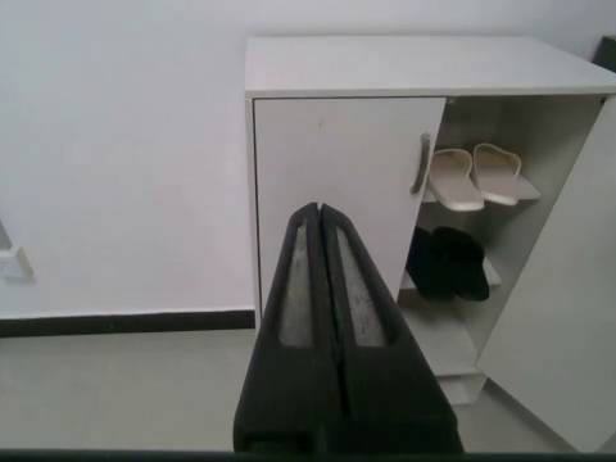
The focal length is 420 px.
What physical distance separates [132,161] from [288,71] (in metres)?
0.421

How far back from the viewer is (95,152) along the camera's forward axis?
2.552 feet

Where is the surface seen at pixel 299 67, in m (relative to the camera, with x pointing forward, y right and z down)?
(0.540, -0.012, -0.208)

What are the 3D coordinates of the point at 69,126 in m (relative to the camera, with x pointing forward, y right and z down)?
(0.742, -0.432, -0.190)

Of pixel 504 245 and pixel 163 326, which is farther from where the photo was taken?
pixel 163 326

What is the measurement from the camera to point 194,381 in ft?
3.244

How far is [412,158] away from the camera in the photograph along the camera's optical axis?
0.558 m

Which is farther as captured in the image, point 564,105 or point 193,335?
point 193,335

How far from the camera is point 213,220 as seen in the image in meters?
0.900

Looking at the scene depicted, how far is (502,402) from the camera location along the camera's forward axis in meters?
1.019

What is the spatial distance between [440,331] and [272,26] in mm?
734

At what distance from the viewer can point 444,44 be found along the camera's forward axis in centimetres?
67.2

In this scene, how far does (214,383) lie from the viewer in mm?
989

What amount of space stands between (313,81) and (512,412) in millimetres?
913

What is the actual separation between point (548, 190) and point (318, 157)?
0.403 meters

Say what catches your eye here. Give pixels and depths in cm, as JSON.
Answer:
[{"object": "closed door", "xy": [344, 193], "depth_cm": 57.6}]

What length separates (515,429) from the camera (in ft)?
3.191

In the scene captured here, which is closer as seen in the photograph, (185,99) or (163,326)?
(185,99)
